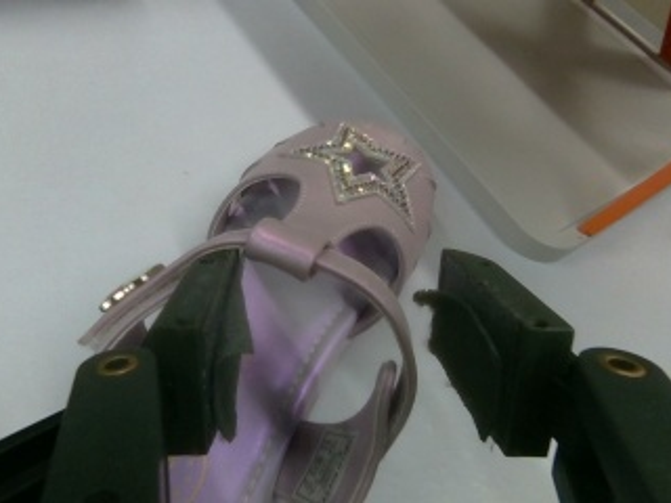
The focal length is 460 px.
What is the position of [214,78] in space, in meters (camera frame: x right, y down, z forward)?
(-0.060, -0.086, 0.222)

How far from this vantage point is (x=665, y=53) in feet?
1.204

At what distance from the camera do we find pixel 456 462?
16.4cm

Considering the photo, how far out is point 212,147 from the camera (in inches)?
7.87

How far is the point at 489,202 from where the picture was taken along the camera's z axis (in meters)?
0.226

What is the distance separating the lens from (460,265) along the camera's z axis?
0.308ft

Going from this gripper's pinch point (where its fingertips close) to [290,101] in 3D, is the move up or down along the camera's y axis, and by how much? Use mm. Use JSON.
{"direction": "up", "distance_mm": 85}

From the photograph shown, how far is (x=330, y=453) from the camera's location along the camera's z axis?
0.106 m

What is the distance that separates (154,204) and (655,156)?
29.6 centimetres

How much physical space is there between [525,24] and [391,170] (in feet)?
0.832

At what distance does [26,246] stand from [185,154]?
73mm

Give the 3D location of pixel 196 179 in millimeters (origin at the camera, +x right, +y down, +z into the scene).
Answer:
(-59, -31, 189)

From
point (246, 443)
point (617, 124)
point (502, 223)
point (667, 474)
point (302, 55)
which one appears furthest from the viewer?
point (617, 124)

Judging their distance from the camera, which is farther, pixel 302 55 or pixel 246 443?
pixel 302 55

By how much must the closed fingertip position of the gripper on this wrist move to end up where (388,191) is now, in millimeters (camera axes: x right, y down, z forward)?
(18, -28, 39)

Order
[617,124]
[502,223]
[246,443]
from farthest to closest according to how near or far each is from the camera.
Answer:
1. [617,124]
2. [502,223]
3. [246,443]

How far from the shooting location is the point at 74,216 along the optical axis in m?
0.163

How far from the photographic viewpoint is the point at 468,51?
11.62 inches

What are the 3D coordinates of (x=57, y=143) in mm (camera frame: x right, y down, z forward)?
(-113, -44, 176)

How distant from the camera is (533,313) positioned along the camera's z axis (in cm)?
7.6

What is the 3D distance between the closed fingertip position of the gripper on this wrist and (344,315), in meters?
0.031

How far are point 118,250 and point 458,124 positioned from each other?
0.609 ft

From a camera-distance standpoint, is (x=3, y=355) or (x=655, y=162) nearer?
(x=3, y=355)

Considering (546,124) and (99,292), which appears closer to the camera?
(99,292)

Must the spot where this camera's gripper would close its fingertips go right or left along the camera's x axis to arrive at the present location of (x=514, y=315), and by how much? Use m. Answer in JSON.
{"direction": "right", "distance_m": 0.029}

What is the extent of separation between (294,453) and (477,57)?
10.69 inches

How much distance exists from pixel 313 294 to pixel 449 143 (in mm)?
138
